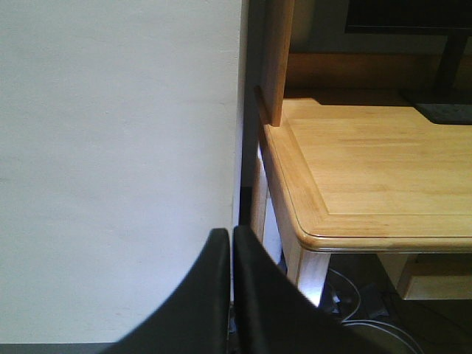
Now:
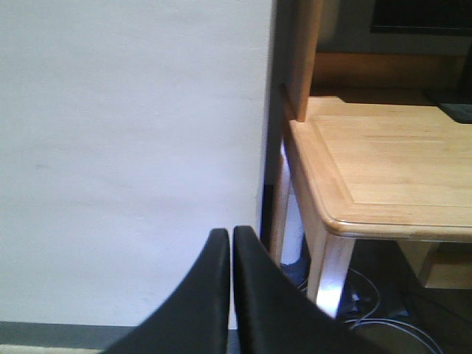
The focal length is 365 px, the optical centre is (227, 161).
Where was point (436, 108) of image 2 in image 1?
[413, 108]
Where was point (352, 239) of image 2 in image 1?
[328, 253]
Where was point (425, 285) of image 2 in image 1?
[403, 297]
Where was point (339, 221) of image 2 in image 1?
[313, 236]
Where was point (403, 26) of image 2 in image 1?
[377, 26]
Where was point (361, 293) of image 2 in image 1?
[341, 295]
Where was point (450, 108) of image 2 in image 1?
[426, 109]
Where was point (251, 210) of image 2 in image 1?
[226, 218]
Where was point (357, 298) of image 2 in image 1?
[338, 300]
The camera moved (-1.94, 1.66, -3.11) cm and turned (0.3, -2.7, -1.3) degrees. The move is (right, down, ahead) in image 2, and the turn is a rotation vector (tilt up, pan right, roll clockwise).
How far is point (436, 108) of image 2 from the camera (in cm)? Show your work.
In image 1: (413, 108)
Lens distortion: small
Corrected for the turn = (413, 108) rotated by (-0.3, 2.7, 1.3) degrees = (436, 113)
Disparity in y = 113 - 108 = 5 px, too small to triangulate
Depth by eye ~ 77.1 cm
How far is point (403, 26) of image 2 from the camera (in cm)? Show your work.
In image 1: (377, 26)
Lens distortion: small
Corrected for the turn = (377, 26) rotated by (-0.3, 2.7, 1.3) degrees = (400, 29)
Disparity in x = 400 - 403 = -3 px, too small to triangulate
Depth by eye ~ 66.8 cm
